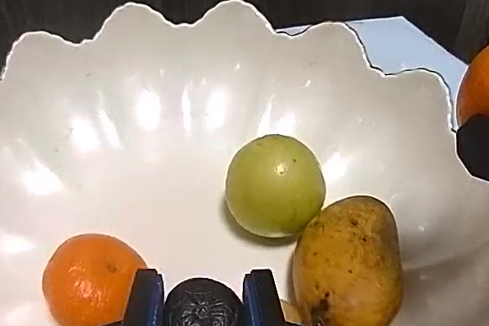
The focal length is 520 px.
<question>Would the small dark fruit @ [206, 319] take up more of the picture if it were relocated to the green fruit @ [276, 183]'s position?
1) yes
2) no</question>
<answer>2) no</answer>
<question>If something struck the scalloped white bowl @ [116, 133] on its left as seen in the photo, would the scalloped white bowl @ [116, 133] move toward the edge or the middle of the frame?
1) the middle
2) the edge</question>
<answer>1) the middle</answer>
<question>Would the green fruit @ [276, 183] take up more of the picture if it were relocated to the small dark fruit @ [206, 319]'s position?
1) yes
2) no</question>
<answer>1) yes</answer>
